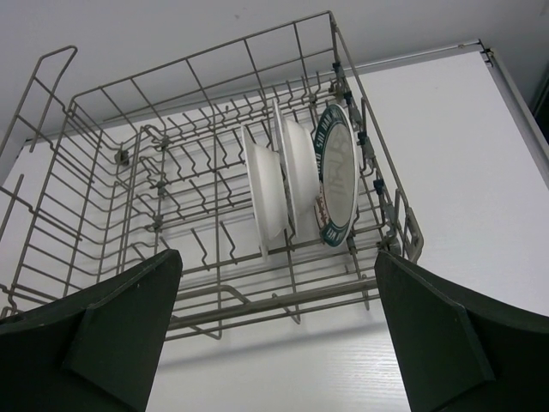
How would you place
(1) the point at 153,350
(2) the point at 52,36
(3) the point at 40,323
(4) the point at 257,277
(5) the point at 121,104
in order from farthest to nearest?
(5) the point at 121,104, (2) the point at 52,36, (4) the point at 257,277, (1) the point at 153,350, (3) the point at 40,323

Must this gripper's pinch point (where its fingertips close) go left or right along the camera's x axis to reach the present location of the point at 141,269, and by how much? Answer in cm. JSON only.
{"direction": "left", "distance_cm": 4.6}

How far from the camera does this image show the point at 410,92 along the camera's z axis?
0.627 meters

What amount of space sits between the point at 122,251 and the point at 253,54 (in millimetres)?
480

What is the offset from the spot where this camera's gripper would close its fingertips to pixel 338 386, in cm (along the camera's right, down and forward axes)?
(7.2, 19.2, 25.6)

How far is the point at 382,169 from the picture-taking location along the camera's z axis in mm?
554

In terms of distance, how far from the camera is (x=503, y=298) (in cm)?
40.9

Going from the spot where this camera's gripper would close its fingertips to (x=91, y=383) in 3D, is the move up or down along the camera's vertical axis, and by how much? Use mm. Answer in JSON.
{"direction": "down", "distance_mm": 20}

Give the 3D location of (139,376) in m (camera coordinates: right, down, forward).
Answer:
(-0.045, 0.053, 0.107)

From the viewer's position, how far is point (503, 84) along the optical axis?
61.3 cm

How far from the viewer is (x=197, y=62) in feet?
2.413

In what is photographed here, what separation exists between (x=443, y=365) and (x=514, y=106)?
0.655 meters

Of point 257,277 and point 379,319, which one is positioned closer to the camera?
point 379,319

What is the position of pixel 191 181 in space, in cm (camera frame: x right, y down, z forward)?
(-15.7, -5.1, 59.3)

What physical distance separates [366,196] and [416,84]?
266 mm

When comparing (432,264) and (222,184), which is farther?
(222,184)

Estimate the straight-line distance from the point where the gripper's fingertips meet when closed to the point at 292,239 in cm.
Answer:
37.0

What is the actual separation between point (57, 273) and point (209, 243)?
0.304 metres

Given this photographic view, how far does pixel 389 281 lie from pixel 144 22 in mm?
739

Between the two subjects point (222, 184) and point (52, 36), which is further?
point (52, 36)

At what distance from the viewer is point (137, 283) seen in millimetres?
106

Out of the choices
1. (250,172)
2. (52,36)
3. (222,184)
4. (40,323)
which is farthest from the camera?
(52,36)

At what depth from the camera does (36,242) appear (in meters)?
0.661

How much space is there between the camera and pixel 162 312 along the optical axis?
0.127m

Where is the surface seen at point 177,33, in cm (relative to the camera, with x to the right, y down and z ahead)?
(-21.0, -36.2, 68.3)

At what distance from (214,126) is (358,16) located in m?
0.356

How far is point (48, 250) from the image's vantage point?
641 millimetres
